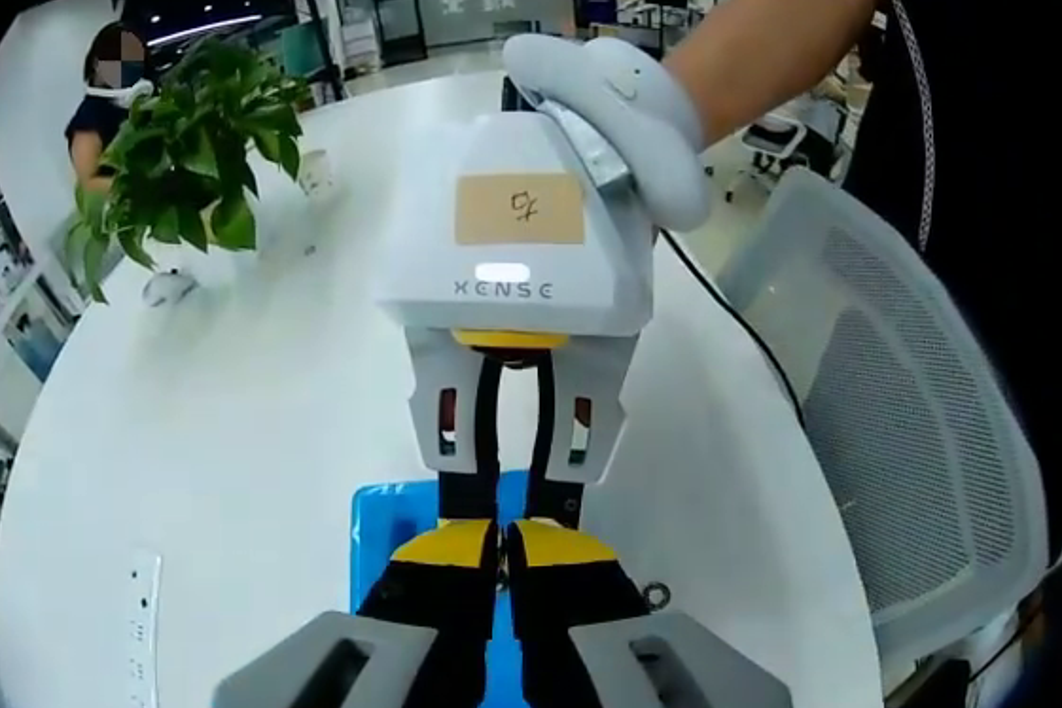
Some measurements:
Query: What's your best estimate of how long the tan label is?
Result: 0.026 metres
